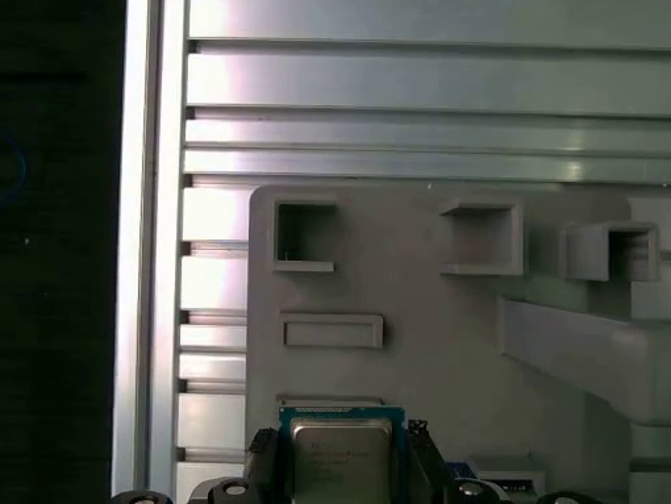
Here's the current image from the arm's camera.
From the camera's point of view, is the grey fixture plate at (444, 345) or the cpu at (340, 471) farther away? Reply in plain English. Between the grey fixture plate at (444, 345) and the cpu at (340, 471), the one that lies farther from the camera is the grey fixture plate.
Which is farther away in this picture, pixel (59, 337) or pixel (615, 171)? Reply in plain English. Given pixel (59, 337) and pixel (615, 171), the farther one from the lens is pixel (59, 337).
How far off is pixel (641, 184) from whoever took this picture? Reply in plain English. The camera is separated from pixel (641, 184) by 0.310 metres.
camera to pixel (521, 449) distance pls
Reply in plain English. The estimated depth of pixel (521, 449) from the camera is 0.298 metres.
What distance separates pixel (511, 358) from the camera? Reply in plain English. The estimated depth of pixel (511, 358) from the camera is 0.299 metres.
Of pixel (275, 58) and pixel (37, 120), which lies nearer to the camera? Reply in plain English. Out of pixel (275, 58) and pixel (37, 120), closest to the camera is pixel (275, 58).
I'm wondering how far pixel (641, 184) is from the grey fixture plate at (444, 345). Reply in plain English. The Euclidean distance from the grey fixture plate at (444, 345) to pixel (641, 184) measures 0.150 metres.
